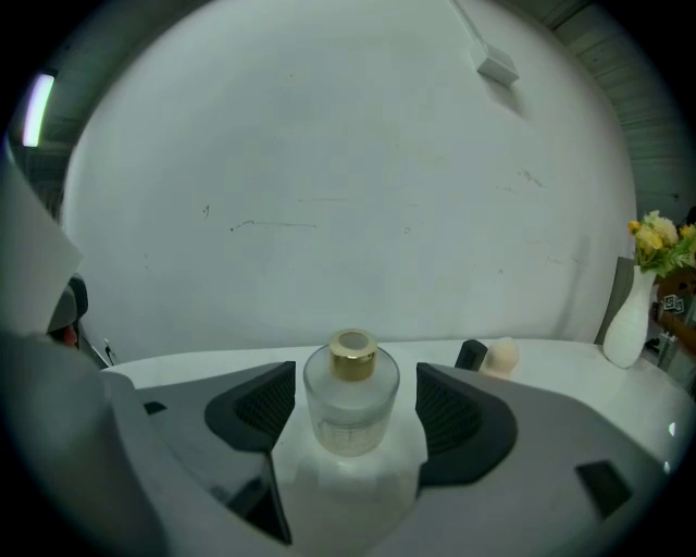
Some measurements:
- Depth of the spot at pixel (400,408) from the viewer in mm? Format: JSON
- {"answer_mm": 165}
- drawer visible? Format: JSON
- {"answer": false}
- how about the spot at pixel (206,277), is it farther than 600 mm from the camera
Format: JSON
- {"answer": false}
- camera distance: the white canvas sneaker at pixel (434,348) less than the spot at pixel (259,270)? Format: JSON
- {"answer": null}
